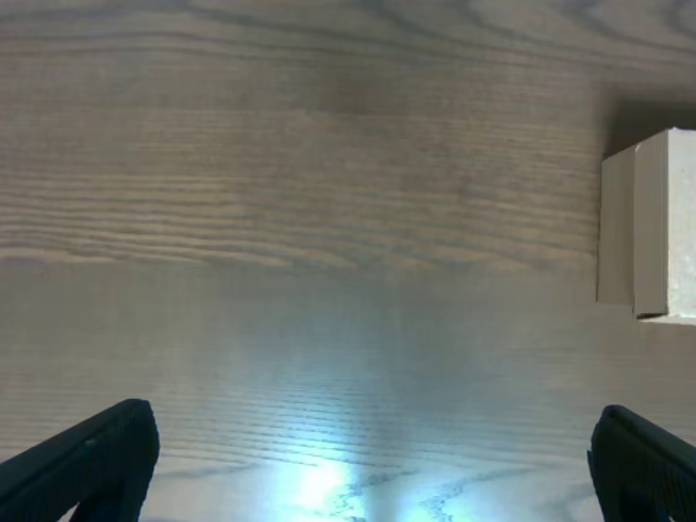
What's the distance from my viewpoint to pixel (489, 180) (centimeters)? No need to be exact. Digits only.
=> 43
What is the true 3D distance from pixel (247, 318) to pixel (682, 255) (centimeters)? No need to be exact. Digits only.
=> 35
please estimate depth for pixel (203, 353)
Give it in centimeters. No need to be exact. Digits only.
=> 43
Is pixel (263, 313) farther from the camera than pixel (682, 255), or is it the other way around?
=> pixel (263, 313)
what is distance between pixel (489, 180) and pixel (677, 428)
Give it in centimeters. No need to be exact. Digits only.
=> 29
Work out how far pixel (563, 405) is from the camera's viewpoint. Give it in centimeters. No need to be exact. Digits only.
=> 42
